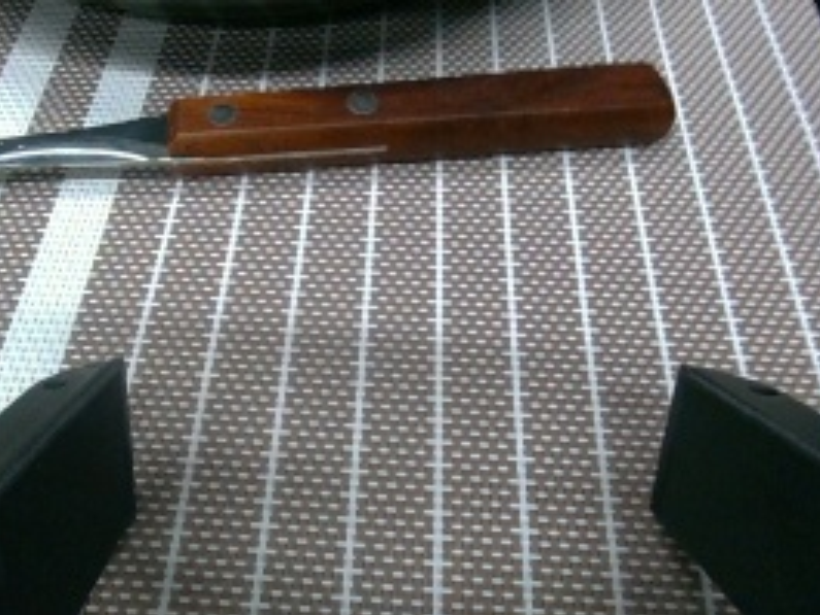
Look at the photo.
Along its longest axis, the wooden handle at pixel x=589, y=106 measures 98 mm.
The estimated width of the wooden handle at pixel x=589, y=106 is 15 mm.
As far as I can tell, the placemat at pixel x=403, y=332 is 116 mm from the camera.
The estimated depth of the wooden handle at pixel x=589, y=106 from the camera is 130 mm.
